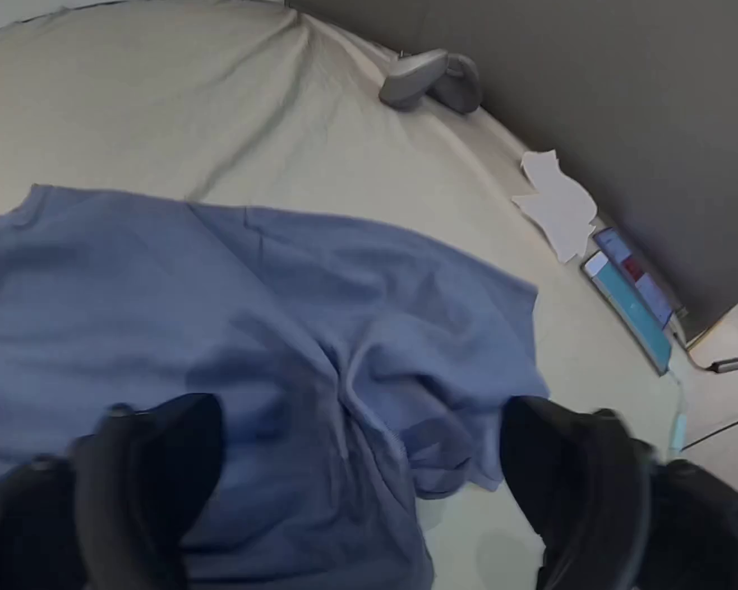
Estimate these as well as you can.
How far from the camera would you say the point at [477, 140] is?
That's 38 centimetres.
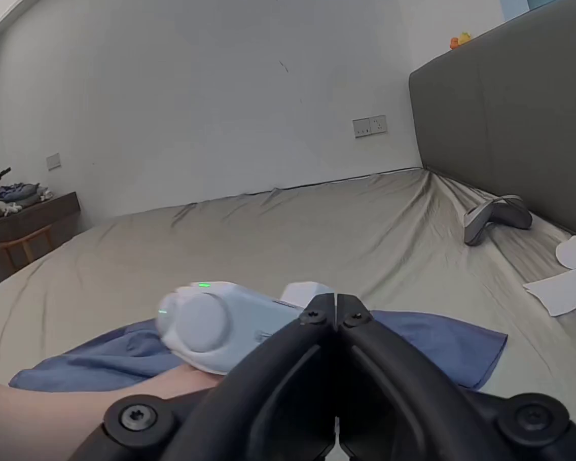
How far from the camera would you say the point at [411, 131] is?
That's 135 centimetres.
